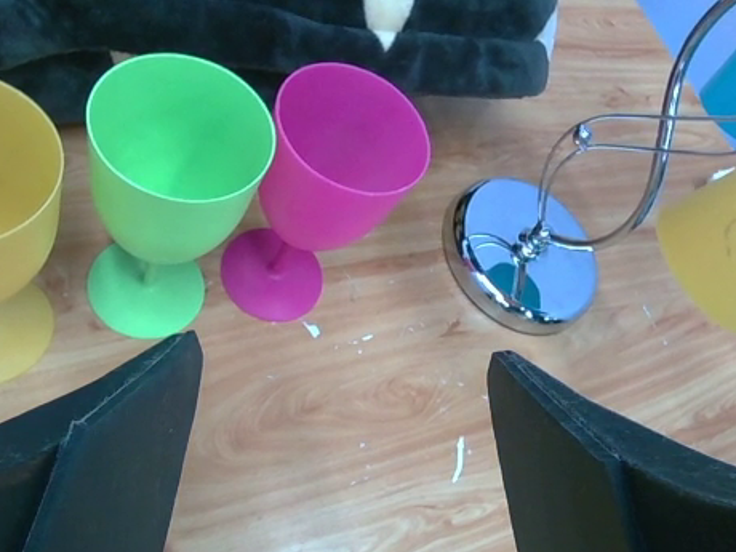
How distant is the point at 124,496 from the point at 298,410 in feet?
1.035

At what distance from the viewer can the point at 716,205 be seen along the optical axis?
0.328 meters

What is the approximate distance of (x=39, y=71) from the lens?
13.62 inches

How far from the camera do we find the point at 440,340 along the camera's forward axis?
482 millimetres

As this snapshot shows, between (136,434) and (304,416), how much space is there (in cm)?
31.3

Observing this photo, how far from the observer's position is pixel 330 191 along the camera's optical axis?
297 millimetres

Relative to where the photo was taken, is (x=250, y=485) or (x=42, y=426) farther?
(x=250, y=485)

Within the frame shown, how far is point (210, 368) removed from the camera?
40.1 centimetres

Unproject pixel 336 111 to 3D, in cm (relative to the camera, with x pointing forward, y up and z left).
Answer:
(34.9, 9.2, 1.8)

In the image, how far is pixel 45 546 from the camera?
0.244 ft

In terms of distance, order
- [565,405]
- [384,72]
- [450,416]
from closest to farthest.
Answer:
[565,405] < [384,72] < [450,416]

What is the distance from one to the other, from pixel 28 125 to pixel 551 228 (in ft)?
1.297

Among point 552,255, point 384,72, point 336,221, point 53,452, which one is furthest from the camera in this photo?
point 552,255

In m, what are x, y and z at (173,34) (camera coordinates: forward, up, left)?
(0.352, 0.138, 0.111)

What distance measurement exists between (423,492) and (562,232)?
0.266 m

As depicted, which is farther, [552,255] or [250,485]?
[552,255]

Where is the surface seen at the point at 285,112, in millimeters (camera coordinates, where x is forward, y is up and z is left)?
(322, 84, 43)

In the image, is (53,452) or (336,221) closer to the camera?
(53,452)

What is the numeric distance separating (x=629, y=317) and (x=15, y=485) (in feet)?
1.904

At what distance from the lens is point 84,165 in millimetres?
430

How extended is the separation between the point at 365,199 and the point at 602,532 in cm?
23.1

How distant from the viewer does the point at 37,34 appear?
31.9cm

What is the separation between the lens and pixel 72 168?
42.6 centimetres
